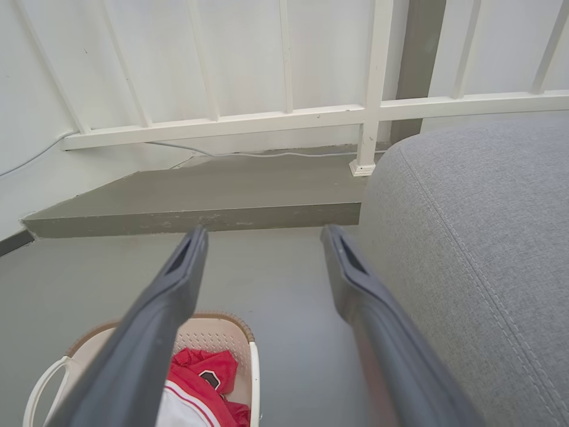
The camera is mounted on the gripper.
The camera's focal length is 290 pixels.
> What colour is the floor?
The floor is grey.
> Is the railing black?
No, the railing is white.
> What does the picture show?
Two gripper fingers reach over a grey floor, with a basket holding red and white fabric at the lower left, a grey upholstered piece on the right and a white railing behind.
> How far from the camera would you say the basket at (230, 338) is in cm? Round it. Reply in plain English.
Roughly 45 cm.
